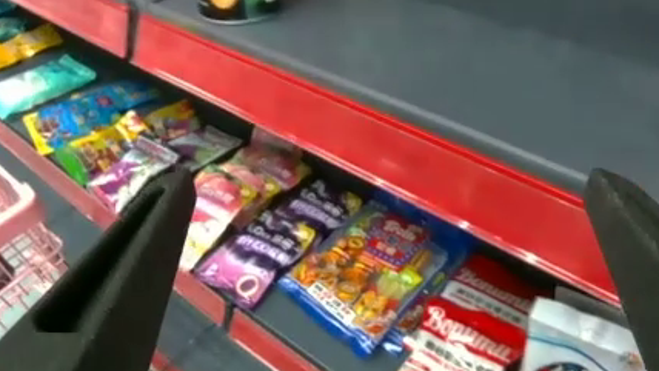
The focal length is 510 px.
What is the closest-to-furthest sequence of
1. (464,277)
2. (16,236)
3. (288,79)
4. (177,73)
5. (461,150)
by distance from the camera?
(461,150) < (288,79) < (177,73) < (16,236) < (464,277)

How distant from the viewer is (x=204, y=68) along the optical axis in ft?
1.177

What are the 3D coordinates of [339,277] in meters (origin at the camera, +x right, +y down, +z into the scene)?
(0.016, 0.122, 0.670)

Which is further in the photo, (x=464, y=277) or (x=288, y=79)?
(x=464, y=277)

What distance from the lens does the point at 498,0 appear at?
0.407 metres

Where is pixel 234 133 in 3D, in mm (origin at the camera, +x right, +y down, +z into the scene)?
(-181, -101, 1016)

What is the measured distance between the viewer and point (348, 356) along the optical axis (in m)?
0.619

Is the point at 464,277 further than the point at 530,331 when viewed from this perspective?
Yes

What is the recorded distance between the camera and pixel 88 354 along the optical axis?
0.254ft

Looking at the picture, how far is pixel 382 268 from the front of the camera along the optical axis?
67.5cm

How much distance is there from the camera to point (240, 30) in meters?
0.359

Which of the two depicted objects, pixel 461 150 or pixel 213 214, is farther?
pixel 213 214

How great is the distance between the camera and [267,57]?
0.332 meters

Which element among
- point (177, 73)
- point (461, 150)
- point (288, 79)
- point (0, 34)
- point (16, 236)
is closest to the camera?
point (461, 150)

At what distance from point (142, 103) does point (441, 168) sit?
92.4 cm

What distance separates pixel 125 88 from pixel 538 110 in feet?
3.225

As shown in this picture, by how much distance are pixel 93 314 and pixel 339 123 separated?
228mm

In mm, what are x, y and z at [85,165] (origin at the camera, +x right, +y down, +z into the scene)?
(-419, -34, 905)

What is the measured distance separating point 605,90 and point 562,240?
0.117m

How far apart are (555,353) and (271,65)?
45.1cm

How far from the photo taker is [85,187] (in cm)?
88.1

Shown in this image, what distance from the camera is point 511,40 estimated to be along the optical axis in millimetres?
352

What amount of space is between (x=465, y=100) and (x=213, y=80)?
0.171 m
